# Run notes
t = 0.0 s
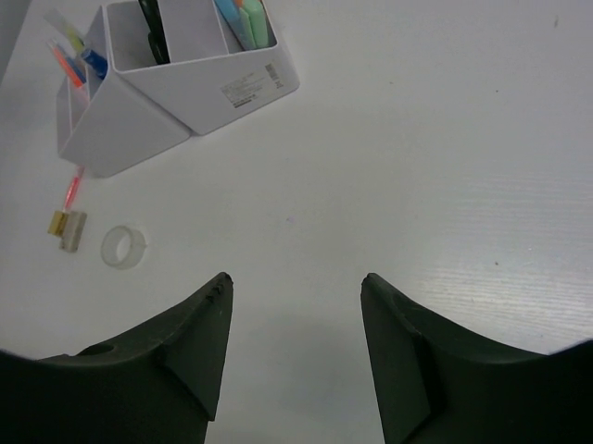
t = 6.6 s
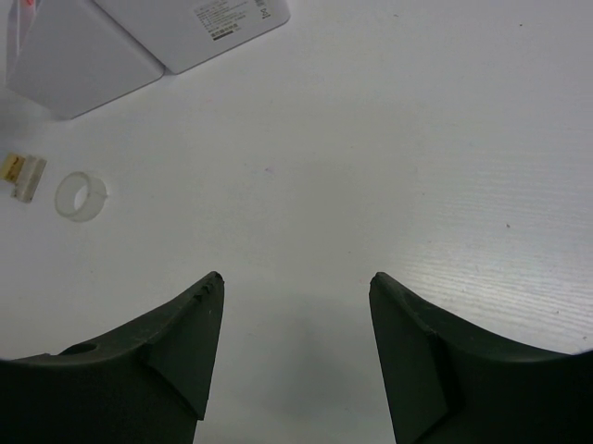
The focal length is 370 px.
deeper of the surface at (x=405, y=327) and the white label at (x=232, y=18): The white label at (x=232, y=18).
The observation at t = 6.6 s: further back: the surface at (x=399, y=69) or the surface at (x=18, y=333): The surface at (x=18, y=333).
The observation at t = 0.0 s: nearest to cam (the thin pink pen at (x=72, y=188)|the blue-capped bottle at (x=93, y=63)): The blue-capped bottle.
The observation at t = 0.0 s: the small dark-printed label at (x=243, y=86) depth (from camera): 15.6 inches.
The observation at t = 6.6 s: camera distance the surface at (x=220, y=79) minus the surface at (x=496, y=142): 3.8 inches.
